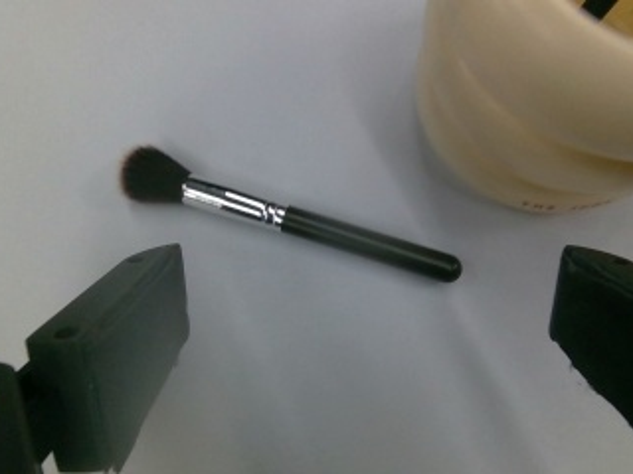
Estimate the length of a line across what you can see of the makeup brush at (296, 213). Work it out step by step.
True size ≈ 14.5 cm
Opposite edges: (124, 168), (445, 253)
Size in pixels = √((445 − 124)² + (253 − 168)²) = 332 px
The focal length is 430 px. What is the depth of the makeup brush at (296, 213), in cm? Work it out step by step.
Distance = focal length × true size ÷ size in pixels = 430 × 14.5 ÷ 332 = 18.8 cm
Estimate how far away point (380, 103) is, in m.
0.193
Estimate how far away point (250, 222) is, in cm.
18.8
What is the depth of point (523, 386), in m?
0.172
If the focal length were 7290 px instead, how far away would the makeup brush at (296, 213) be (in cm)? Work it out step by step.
Distance = focal length × true size ÷ size in pixels = 7290 × 14.5 ÷ 332 = 318.4 cm
